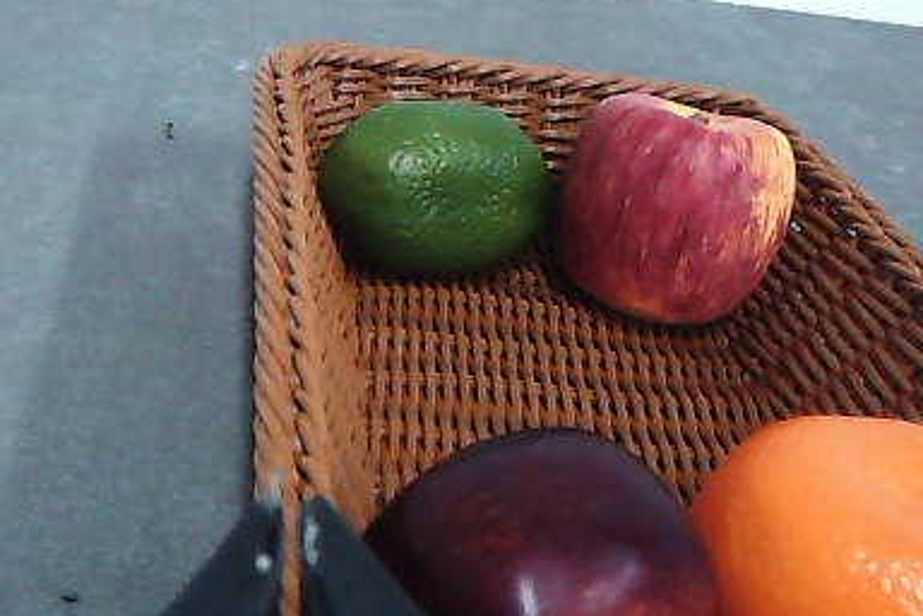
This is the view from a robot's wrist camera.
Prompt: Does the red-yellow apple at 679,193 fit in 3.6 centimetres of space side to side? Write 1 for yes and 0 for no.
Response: 0

